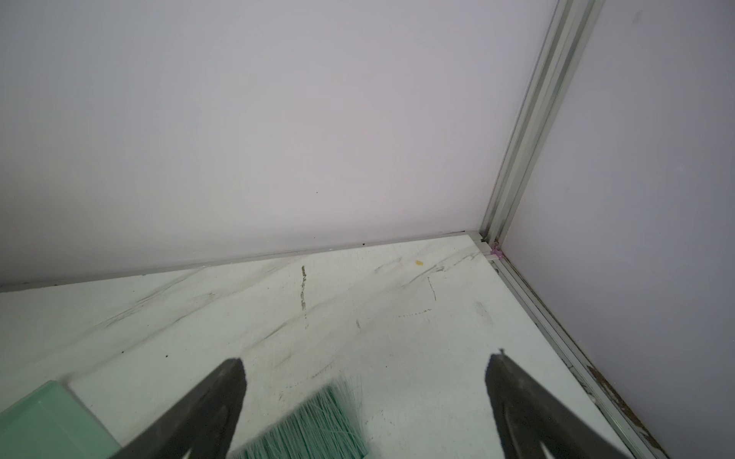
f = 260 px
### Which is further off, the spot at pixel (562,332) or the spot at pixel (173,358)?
The spot at pixel (562,332)

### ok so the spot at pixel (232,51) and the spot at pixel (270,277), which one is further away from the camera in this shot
The spot at pixel (270,277)

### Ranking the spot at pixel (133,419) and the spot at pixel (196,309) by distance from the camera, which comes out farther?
The spot at pixel (196,309)

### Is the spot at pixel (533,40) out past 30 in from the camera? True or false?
False

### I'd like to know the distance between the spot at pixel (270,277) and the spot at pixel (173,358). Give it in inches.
Approximately 5 in

